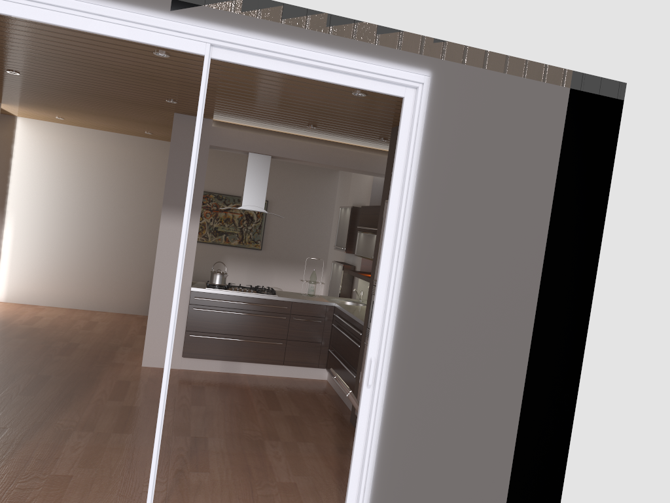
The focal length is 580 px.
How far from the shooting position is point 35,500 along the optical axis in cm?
324

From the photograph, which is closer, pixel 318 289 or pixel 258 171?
pixel 258 171

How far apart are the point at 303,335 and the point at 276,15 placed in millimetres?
4182

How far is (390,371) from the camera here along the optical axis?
10.3ft

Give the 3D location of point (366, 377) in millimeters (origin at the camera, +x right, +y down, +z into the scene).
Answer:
(170, 688, 3172)

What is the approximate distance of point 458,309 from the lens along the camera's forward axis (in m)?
3.21

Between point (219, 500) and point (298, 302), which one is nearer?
point (219, 500)

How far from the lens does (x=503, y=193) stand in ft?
10.6

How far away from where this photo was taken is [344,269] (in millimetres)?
7374

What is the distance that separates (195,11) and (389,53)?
3.25ft

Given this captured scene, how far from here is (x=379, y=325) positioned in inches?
125

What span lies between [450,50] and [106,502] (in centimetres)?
317

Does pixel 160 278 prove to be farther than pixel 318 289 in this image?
No

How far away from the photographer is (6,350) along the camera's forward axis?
239 inches

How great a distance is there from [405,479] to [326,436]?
174 centimetres

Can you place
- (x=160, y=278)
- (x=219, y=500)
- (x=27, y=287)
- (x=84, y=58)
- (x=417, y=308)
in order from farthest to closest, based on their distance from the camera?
(x=27, y=287)
(x=160, y=278)
(x=84, y=58)
(x=219, y=500)
(x=417, y=308)

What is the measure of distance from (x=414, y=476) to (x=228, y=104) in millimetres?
3521

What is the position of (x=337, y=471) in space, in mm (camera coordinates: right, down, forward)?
(17, 1588, 4186)

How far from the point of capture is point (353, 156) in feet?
21.5

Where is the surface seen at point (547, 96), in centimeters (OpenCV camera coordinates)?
(119, -87, 325)

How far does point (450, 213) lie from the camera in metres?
3.16

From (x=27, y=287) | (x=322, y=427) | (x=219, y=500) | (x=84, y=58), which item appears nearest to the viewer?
(x=219, y=500)

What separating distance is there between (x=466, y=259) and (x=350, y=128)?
8.89ft
